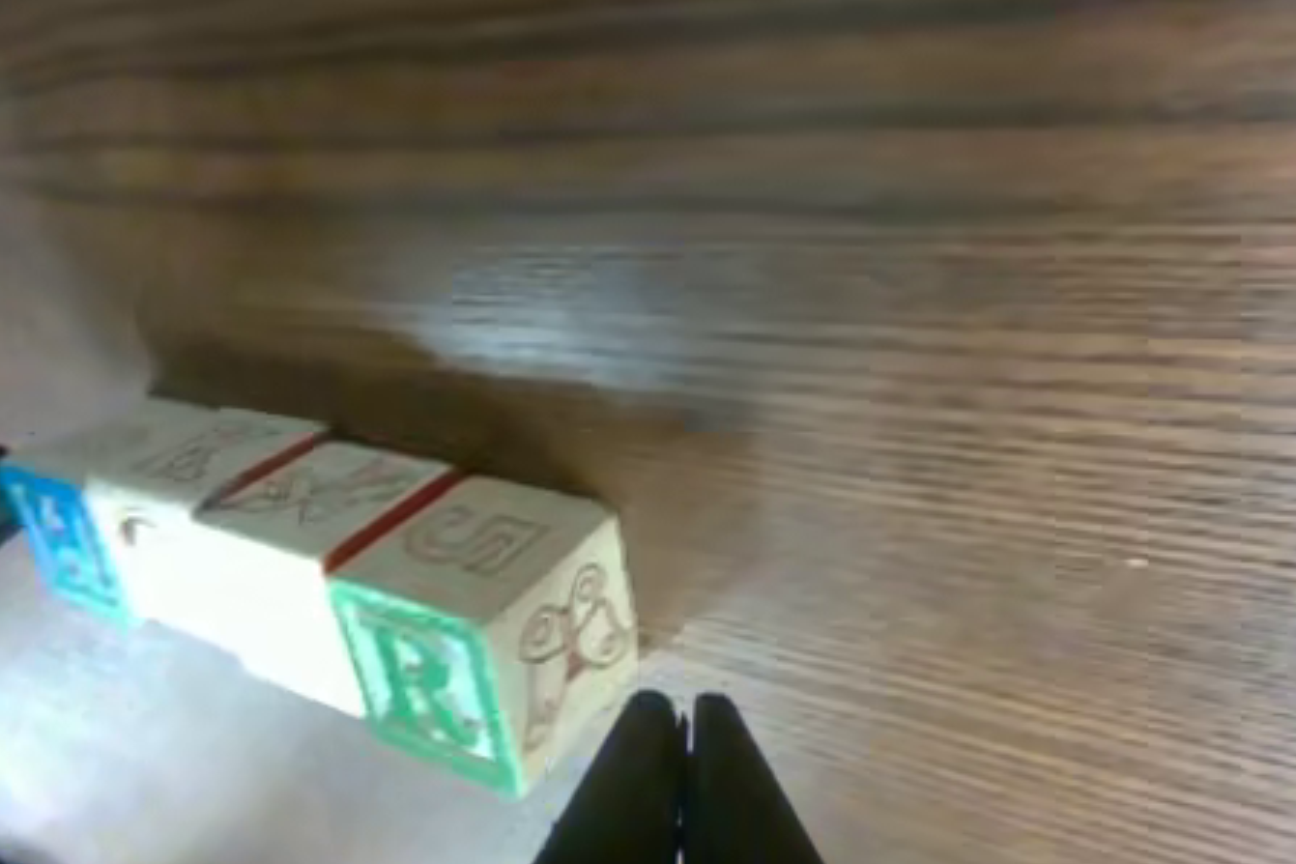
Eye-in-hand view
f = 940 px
**Suppose the picture is rotated 270 degrees counterclockwise. Is the faintly marked block at pixel (273, 532) then in the bottom or top half?**
Top.

**From the camera's view, the space between the faintly marked block at pixel (273, 532) and the cube at pixel (482, 598) lies on which side of the faintly marked block at pixel (273, 532), right or left?**
Right.

